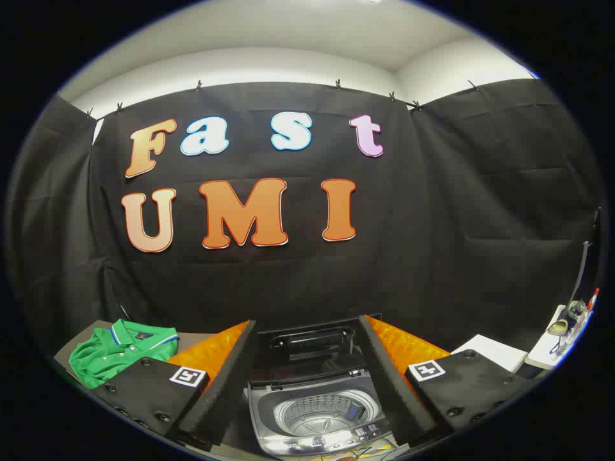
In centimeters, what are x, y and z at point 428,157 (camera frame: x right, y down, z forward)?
(79.7, -55.6, 111.0)

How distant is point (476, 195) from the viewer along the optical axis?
0.852m

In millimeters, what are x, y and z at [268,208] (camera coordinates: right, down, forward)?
(-169, -111, 887)

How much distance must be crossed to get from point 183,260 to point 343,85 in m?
1.555

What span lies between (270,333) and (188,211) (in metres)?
0.670

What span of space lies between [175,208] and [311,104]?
93.9 cm

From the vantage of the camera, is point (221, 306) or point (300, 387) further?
point (221, 306)

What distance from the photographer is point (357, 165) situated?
100.4cm

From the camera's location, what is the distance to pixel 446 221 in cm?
104.1

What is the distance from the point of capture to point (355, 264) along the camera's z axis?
99.8 cm

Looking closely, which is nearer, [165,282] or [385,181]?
[165,282]

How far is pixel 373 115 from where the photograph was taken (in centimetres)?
105.6

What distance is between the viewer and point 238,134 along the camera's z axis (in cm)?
83.8

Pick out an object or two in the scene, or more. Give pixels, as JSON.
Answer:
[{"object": "square marker tag", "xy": [188, 376]}, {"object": "table", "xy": [191, 335]}, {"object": "washing machine", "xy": [317, 410]}, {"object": "green shirt", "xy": [114, 352]}]

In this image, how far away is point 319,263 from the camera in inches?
37.67

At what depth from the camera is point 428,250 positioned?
110.0cm

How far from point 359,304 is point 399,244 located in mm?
430

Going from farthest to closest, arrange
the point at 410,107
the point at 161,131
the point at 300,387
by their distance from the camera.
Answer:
1. the point at 410,107
2. the point at 161,131
3. the point at 300,387
